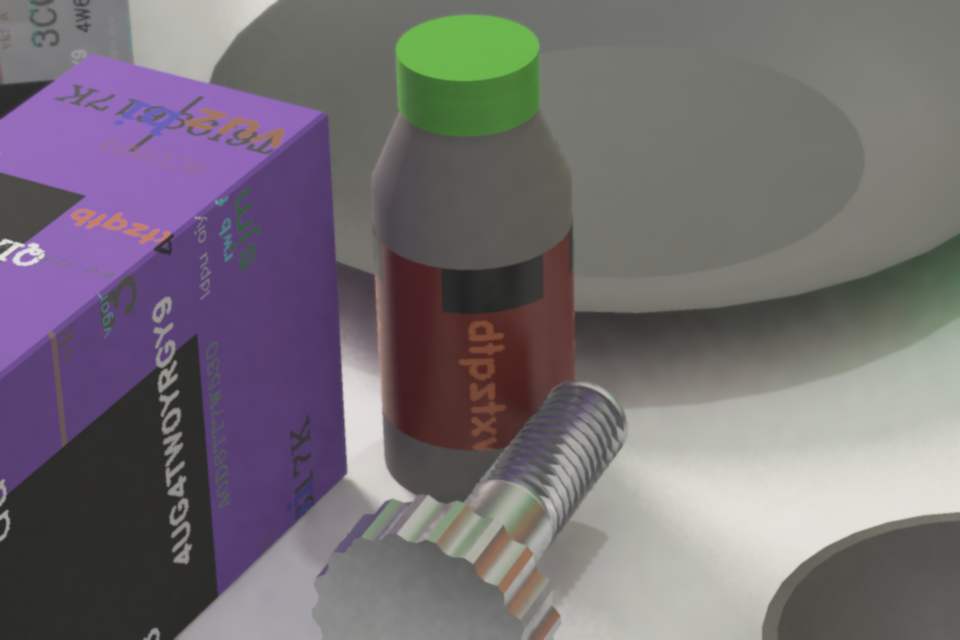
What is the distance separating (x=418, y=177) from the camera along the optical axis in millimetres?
760

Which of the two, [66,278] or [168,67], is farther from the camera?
[168,67]

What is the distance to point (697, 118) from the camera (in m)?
0.936

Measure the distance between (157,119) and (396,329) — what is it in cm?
7.0

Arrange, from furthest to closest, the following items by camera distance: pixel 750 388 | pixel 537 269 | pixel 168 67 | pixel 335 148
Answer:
pixel 168 67 → pixel 335 148 → pixel 750 388 → pixel 537 269

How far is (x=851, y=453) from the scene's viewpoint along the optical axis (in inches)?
31.88

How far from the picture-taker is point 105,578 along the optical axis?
72.5cm

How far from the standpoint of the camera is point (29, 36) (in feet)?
3.086

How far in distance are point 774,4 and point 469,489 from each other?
0.762ft

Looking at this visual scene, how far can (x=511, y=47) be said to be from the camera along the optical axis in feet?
2.493

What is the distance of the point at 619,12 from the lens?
979 mm

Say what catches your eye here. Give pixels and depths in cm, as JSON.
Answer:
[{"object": "bottle", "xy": [469, 254], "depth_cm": 76.2}, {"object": "plate", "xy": [673, 132], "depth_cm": 93.0}]

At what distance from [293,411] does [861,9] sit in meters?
0.254

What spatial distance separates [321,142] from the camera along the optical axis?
0.760m

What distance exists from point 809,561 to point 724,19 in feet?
0.915

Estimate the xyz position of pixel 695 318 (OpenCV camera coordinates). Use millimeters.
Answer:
(51, 0, 860)

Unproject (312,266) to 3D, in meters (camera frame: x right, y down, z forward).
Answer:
(-0.035, -0.011, 0.769)

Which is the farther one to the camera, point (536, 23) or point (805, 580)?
point (536, 23)
